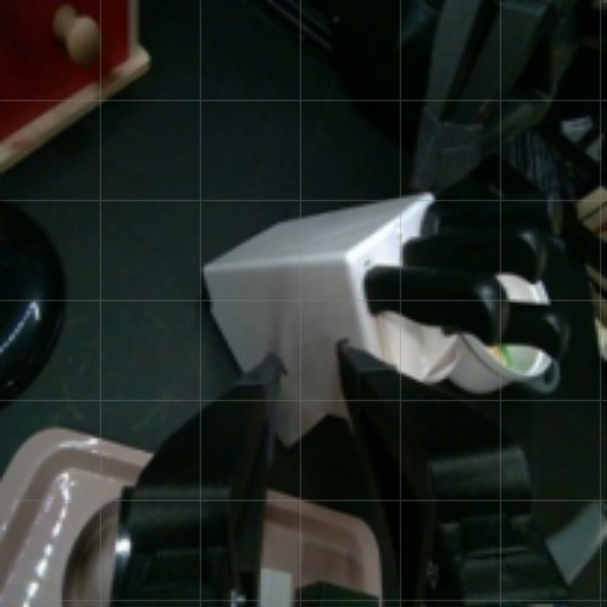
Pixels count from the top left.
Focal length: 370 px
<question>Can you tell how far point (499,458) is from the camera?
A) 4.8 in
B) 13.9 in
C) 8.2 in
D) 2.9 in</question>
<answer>D</answer>
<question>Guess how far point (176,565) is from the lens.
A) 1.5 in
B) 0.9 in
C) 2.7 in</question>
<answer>C</answer>
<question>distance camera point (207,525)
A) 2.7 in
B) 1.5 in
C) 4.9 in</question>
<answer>A</answer>
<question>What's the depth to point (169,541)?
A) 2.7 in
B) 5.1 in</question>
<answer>A</answer>
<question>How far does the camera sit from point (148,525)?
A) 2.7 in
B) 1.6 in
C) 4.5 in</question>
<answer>A</answer>
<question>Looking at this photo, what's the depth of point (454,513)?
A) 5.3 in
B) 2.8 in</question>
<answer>B</answer>
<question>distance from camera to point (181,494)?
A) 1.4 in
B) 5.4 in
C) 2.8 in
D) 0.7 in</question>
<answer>C</answer>
